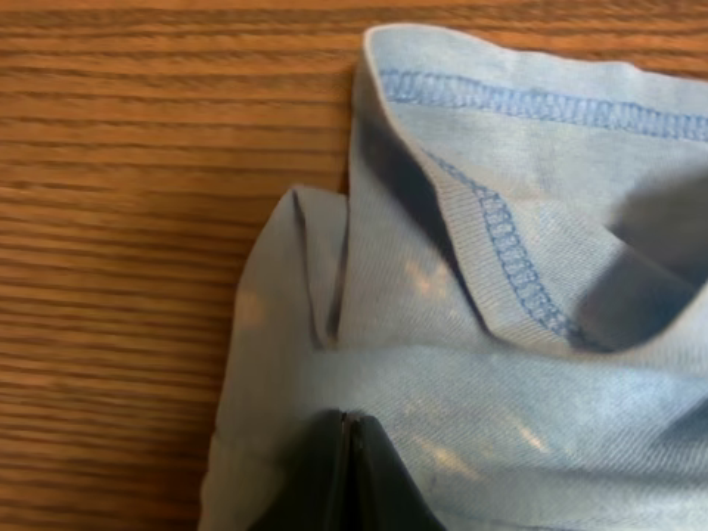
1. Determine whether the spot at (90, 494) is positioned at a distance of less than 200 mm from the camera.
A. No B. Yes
B
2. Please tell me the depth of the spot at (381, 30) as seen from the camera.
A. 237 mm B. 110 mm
B
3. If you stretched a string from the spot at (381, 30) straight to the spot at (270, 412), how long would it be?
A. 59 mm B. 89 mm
B
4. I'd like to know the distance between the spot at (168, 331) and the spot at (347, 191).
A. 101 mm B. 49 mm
B
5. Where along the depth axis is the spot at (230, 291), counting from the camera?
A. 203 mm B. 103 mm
B
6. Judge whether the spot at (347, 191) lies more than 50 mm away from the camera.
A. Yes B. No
A
